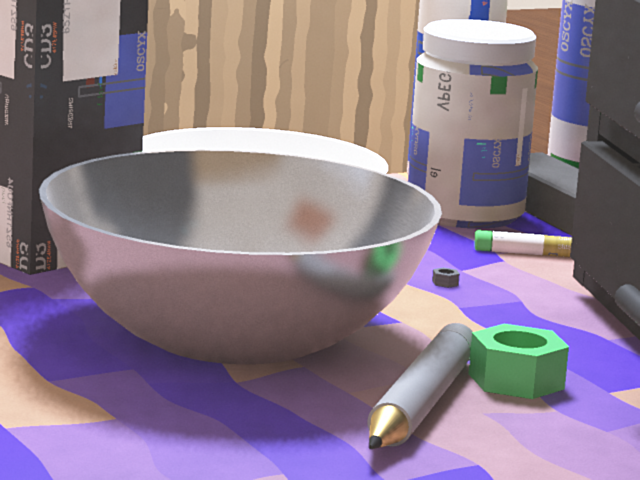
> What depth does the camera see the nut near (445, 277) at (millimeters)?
1054mm.
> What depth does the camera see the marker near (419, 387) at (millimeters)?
856mm.
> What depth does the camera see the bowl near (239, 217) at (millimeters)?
1026mm.
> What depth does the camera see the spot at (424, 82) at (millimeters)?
1159mm.
